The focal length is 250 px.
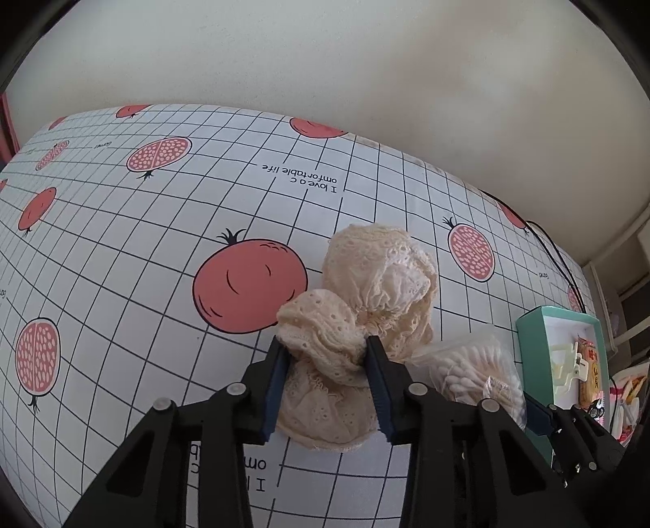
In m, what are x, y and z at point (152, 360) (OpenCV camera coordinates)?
(-0.094, 0.044, 0.109)

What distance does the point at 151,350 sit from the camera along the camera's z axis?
111mm

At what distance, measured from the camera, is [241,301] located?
138mm

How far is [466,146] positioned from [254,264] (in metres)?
0.341

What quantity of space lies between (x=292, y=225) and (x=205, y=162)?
0.353 feet

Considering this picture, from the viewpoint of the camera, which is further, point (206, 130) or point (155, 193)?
point (206, 130)

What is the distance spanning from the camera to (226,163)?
0.624 feet

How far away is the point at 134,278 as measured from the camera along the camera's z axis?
0.127 metres

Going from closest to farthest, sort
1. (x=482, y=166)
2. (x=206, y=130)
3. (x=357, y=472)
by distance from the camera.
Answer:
(x=357, y=472) → (x=206, y=130) → (x=482, y=166)

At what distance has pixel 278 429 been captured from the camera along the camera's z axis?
0.109 meters

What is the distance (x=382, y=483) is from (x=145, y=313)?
0.168 m

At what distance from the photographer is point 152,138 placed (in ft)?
0.637

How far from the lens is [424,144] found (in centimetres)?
30.5

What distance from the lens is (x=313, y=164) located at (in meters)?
0.211

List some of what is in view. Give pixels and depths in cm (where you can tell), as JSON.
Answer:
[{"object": "cream eyelet-lace scrunchie", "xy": [366, 309]}, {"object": "desk", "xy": [142, 252], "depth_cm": 13.6}]

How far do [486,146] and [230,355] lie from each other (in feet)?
1.325

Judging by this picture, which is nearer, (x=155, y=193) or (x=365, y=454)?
(x=365, y=454)

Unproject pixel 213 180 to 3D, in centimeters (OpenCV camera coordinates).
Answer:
(-9.0, -8.0, 17.8)
